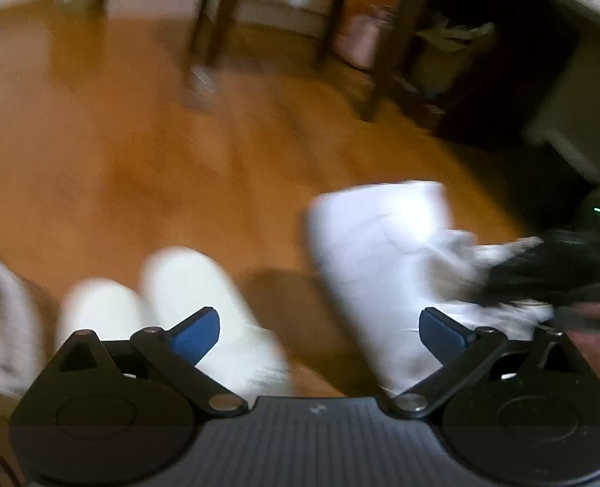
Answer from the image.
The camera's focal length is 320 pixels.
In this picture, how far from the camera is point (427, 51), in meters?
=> 0.83 meters
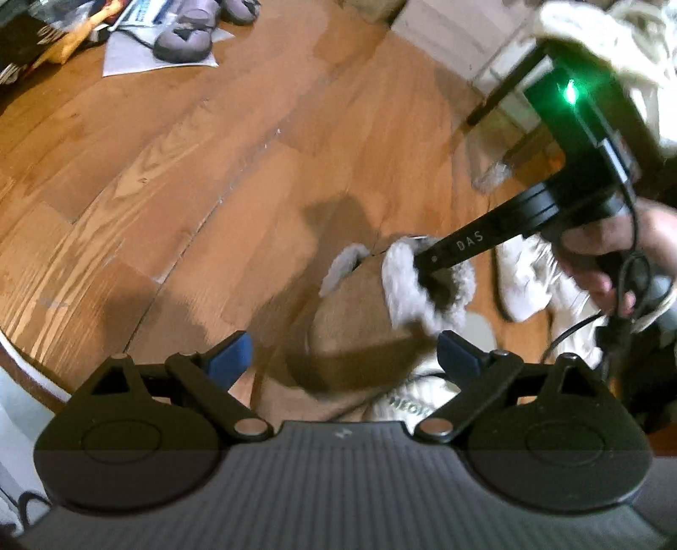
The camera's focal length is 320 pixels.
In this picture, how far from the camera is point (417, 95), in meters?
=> 0.80 meters
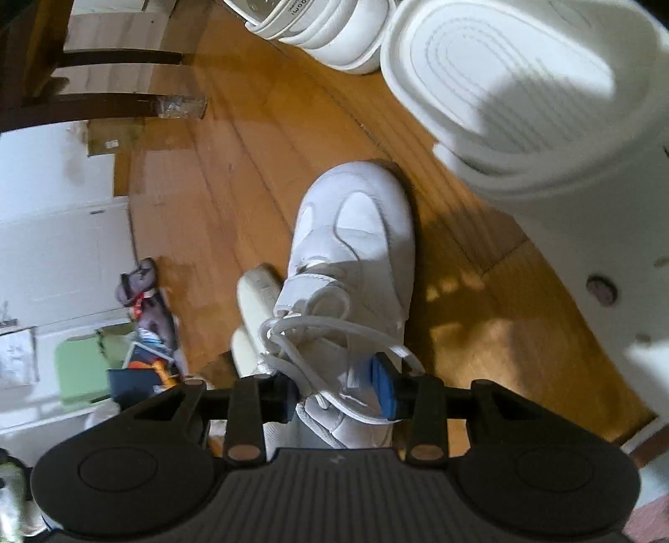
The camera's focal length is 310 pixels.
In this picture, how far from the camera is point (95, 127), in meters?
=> 0.90 meters
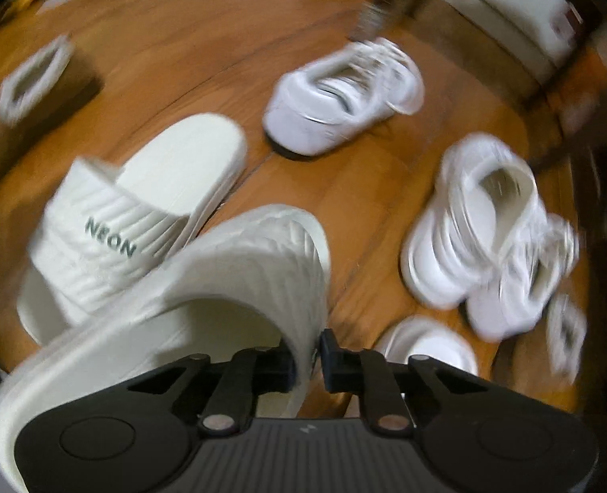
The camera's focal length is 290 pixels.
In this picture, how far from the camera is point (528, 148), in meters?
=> 0.50 meters
